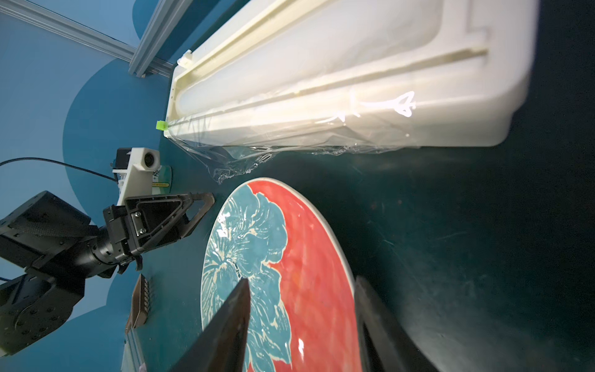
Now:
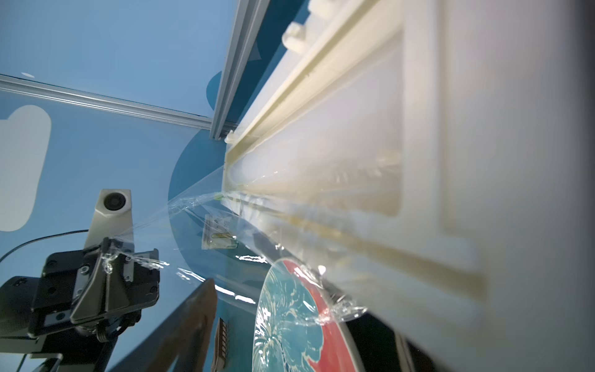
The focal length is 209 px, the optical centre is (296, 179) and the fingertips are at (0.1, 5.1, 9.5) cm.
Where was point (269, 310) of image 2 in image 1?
[222, 239]
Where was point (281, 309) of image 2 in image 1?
[239, 232]
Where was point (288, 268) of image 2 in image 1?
[253, 190]
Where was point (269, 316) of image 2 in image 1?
[222, 244]
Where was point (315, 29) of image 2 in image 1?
out of view
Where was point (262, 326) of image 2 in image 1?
[214, 254]
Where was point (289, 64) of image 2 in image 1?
out of view
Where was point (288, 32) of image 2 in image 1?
out of view
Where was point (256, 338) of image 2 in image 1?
[207, 266]
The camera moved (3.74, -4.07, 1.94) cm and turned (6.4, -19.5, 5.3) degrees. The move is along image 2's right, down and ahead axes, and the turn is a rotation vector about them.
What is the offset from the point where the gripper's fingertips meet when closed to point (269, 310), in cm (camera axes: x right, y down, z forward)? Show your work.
Match in image 1: (222, 239)
Lens distortion: small
Without the rotation = (222, 239) rotated by (-6.4, 19.5, -5.3) degrees = (301, 265)
Shift in y = 265 - 310 = -45 px
Pixels from centre = 265 - 179 = 86 px
Depth = (focal length * move down - pixels from centre * move ahead) / shift = (209 * (-4.07) - 86 * 1.94) / (-45) = (-850.63 - 166.84) / (-45) = -1017.47 / (-45) = 22.6 cm
Right of the camera ~ -2.9 cm
Down from the camera ~ 13.3 cm
From the fingertips = (right, down, depth) - fingertips = (-2.9, 13.3, 22.6) - (0.1, 5.1, 9.5) = (-3.0, 8.2, 13.1) cm
Between the fingers? no
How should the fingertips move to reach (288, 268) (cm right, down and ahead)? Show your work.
Match in image 1: (253, 190)
Lens distortion: small, but non-square pixels can throw off triangulation
Estimated depth ~ 19.9 cm
Right of the camera ~ -0.7 cm
Down from the camera ~ 7.9 cm
From the fingertips = (right, down, depth) - fingertips = (-0.7, 7.9, 19.9) - (0.1, 5.1, 9.5) = (-0.8, 2.8, 10.4) cm
Between the fingers? no
